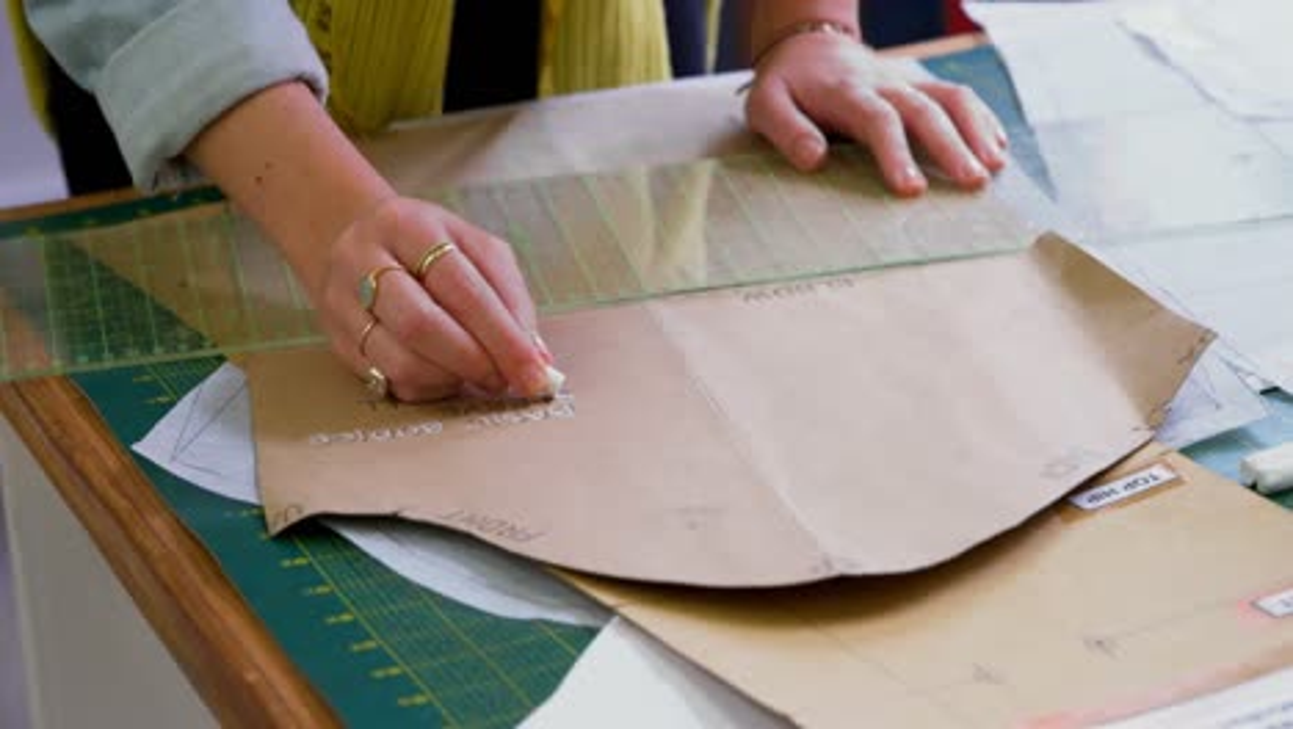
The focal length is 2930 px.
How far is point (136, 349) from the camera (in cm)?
157.2
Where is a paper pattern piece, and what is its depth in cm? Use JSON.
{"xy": [755, 421], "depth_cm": 145.0}
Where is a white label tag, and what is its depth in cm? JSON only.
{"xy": [1123, 487], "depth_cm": 139.4}
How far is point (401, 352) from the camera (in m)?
1.485
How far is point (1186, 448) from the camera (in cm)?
143.9
